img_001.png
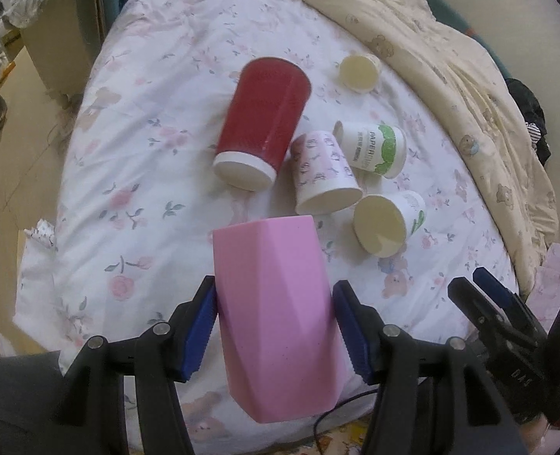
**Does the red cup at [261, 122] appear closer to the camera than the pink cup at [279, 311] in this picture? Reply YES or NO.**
NO

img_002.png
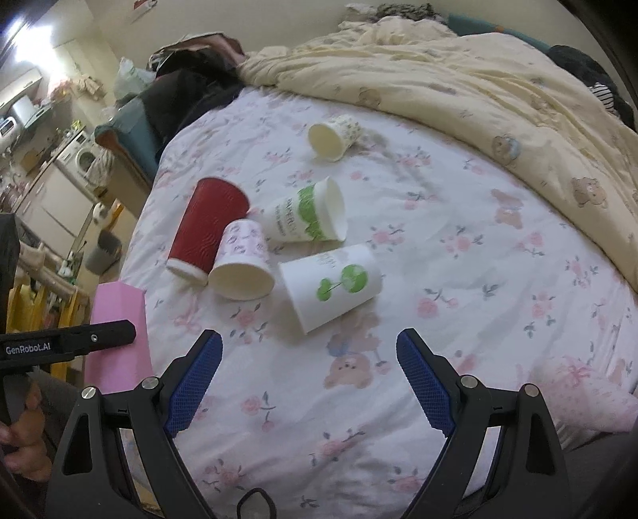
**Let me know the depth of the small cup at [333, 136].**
33.9 centimetres

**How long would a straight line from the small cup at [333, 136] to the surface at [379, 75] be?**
22.6 centimetres

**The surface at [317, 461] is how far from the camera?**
15.3 centimetres

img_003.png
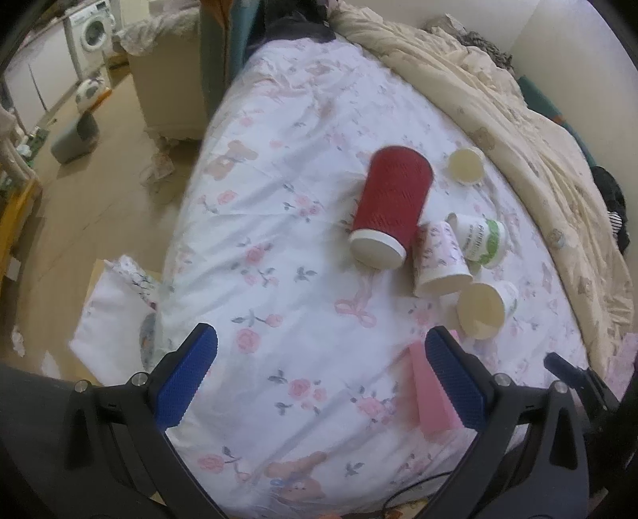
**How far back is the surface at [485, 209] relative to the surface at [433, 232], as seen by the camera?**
13.1 centimetres

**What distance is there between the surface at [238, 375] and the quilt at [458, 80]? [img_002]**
64.6 centimetres

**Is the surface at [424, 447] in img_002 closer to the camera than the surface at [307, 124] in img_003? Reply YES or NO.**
YES

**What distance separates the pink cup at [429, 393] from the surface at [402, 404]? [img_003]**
3.1 centimetres

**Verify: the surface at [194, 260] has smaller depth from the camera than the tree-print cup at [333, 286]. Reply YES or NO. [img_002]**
NO

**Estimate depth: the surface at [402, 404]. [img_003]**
20.8 centimetres

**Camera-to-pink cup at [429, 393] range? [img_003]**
19.6 centimetres

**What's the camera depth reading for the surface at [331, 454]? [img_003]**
16.5 centimetres

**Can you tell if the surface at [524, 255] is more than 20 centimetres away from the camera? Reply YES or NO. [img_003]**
YES

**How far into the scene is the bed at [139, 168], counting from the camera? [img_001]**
20.0 centimetres

